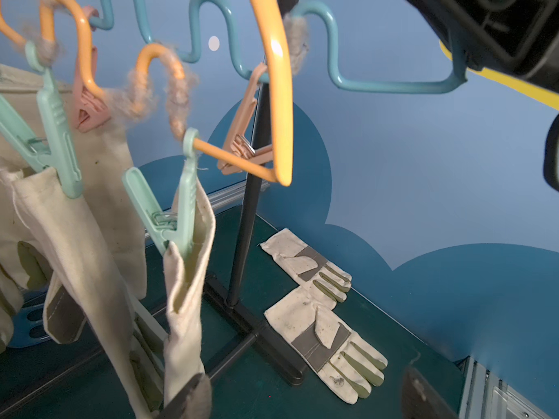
Given 0.3 meters, is the point at 423,131 nearer the camera than that? (Y/N)
N
The point at 59,202 or the point at 445,255, which one's closer?
The point at 59,202
The point at 548,316 is how far from the camera (metres)?
0.479 meters
distance from camera to the point at 246,212 (metres)?
0.422 meters
